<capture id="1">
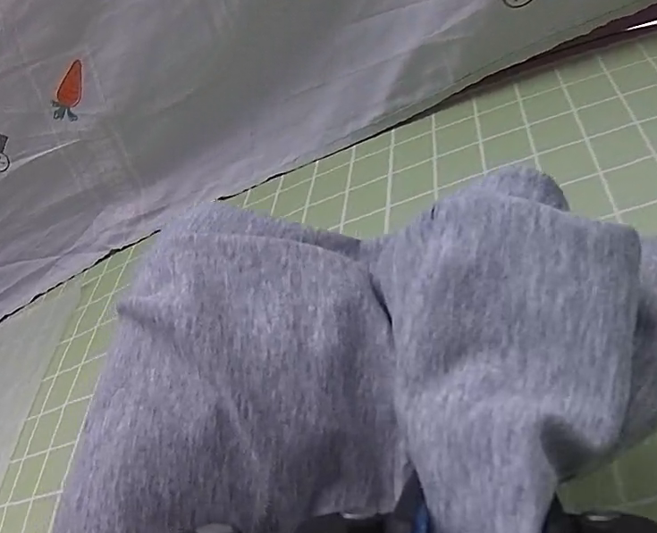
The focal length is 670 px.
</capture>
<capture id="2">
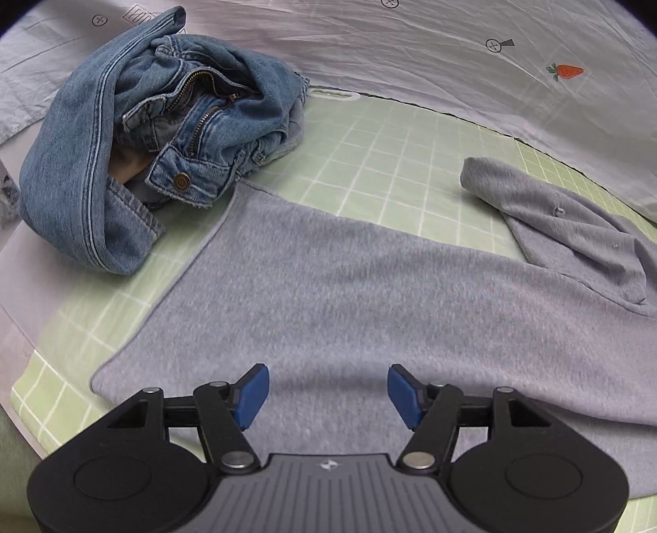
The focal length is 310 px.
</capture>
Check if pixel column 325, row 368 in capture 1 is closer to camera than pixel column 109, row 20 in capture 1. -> Yes
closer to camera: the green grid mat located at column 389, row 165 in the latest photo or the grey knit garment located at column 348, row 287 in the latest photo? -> The grey knit garment
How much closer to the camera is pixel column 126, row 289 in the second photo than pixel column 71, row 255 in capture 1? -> 0.541 meters
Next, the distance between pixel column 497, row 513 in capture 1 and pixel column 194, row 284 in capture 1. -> 0.101 meters
